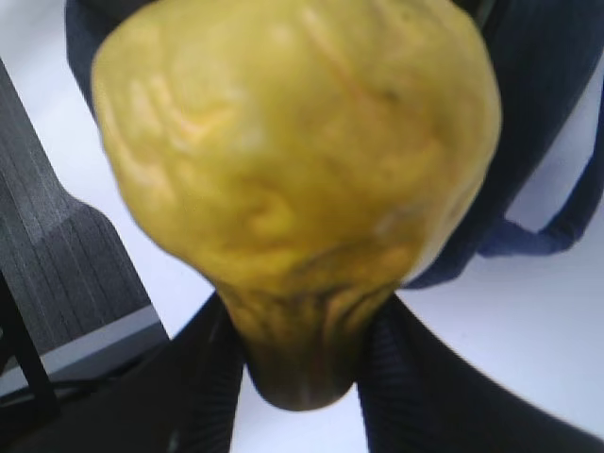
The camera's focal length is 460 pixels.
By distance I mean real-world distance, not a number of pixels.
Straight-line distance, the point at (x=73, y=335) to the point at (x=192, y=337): 132.6 cm.
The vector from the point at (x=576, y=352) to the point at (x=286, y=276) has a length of 26.0 cm.
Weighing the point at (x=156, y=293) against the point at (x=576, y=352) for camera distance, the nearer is the point at (x=576, y=352).
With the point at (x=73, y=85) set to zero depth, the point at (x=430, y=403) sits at -33.8 cm.
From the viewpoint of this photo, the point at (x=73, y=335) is 123.4 cm away.
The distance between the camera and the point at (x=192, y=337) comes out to 8.7 cm.
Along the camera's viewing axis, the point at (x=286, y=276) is 7.4 cm out.
